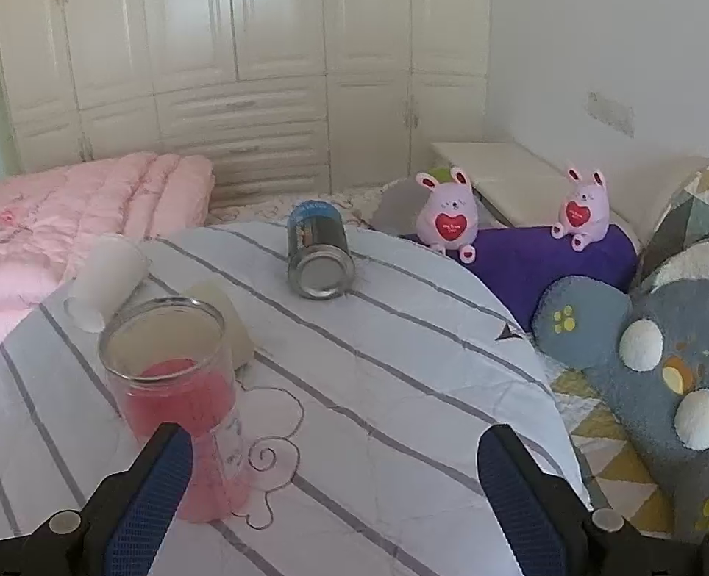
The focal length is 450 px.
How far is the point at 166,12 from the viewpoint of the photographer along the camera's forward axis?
160.1 centimetres

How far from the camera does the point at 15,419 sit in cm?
30.2

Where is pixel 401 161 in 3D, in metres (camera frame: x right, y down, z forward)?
(0.235, -0.621, 2.160)

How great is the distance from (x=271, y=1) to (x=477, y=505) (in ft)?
6.64

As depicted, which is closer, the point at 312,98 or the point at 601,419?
the point at 601,419

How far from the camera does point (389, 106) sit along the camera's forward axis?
200.8 cm

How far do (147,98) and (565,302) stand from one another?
1894 mm

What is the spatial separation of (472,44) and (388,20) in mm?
416

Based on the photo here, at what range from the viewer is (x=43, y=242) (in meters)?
0.95

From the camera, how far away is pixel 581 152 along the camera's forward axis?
4.514ft

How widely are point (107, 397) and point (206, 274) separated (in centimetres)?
19.5

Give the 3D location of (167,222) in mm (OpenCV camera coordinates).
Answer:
(-515, -187, 1175)

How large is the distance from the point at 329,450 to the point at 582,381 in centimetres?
67.1

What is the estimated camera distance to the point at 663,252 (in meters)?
0.78

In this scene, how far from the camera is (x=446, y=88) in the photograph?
199.6cm

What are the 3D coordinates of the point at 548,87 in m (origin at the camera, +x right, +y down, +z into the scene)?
(0.741, -0.770, 1.497)

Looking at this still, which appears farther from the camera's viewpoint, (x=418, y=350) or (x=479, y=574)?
(x=418, y=350)

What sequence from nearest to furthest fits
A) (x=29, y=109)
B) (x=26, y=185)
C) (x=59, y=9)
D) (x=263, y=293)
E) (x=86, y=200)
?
(x=263, y=293) → (x=86, y=200) → (x=26, y=185) → (x=59, y=9) → (x=29, y=109)

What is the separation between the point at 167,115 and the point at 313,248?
1808 mm

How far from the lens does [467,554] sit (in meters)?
0.23

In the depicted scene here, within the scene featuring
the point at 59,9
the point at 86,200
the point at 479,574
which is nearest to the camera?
the point at 479,574

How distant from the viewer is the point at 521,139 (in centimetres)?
178.0

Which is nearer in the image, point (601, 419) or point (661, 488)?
point (661, 488)
